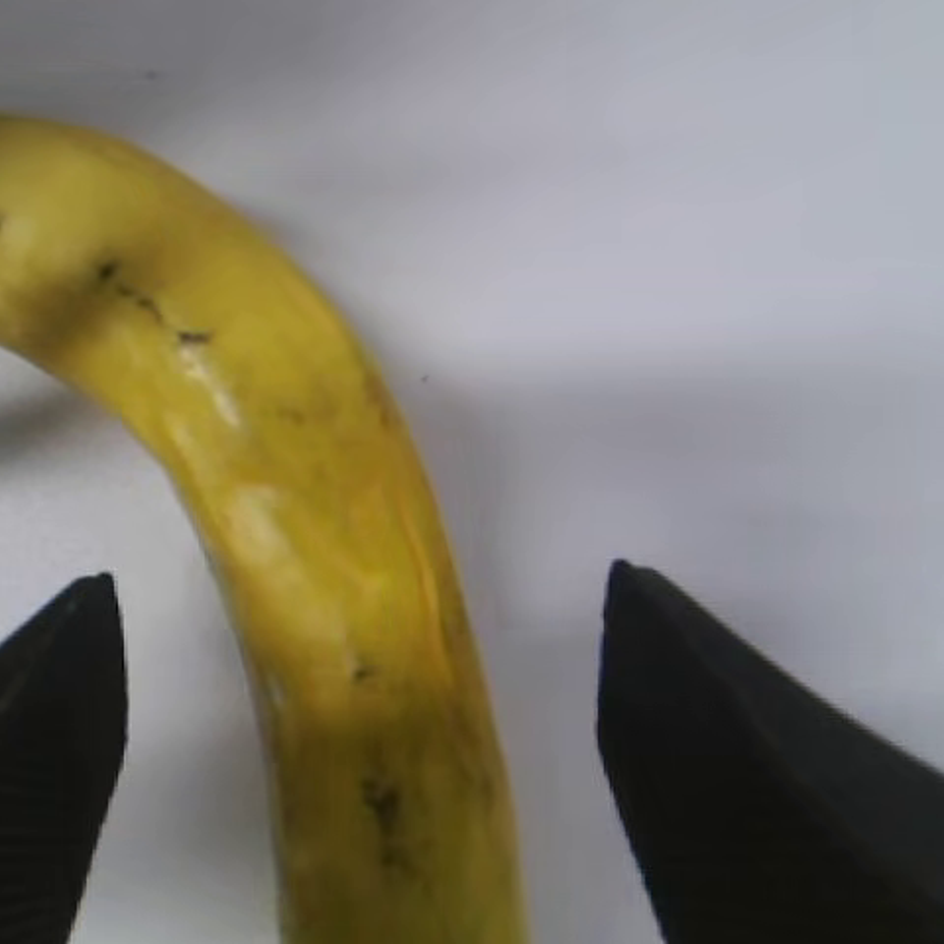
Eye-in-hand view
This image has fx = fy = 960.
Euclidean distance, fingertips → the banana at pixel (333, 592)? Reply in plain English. Right now, the banana at pixel (333, 592) is 0.009m from the gripper tips.
